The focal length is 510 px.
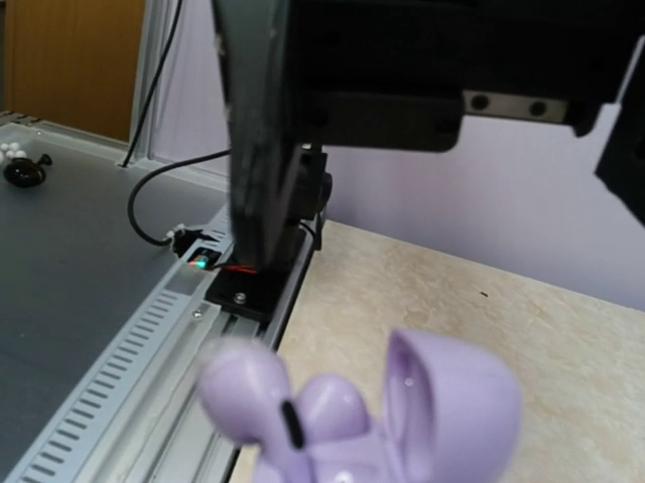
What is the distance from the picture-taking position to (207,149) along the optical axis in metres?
0.77

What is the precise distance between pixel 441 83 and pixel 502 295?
56.0 cm

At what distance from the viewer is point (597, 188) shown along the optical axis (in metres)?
0.69

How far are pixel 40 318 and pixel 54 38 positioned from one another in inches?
36.82

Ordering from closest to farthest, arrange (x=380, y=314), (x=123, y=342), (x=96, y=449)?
(x=96, y=449) < (x=123, y=342) < (x=380, y=314)

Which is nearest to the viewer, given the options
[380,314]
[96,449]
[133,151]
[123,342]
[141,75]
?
[96,449]

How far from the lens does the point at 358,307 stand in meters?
0.55

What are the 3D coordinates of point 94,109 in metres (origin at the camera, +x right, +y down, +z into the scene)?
(-0.530, -0.315, 1.142)

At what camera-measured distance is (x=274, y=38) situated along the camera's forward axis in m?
0.10

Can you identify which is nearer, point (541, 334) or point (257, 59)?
point (257, 59)

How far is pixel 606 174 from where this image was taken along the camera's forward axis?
142mm

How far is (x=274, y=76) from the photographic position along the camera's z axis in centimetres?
9.3

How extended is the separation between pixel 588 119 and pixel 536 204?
619mm

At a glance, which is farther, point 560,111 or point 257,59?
point 560,111

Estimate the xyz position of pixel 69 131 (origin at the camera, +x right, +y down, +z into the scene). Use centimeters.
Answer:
(-40.2, -17.9, 77.3)

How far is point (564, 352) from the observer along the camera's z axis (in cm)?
56.3

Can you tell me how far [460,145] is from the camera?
0.70 metres

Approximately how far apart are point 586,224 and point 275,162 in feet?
2.45

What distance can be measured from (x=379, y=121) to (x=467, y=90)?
0.092 feet

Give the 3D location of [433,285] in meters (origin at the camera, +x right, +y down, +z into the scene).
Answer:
(0.146, 0.054, 0.634)

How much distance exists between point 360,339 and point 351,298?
0.07 m

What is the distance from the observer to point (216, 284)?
0.51 meters

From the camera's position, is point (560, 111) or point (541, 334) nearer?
point (560, 111)
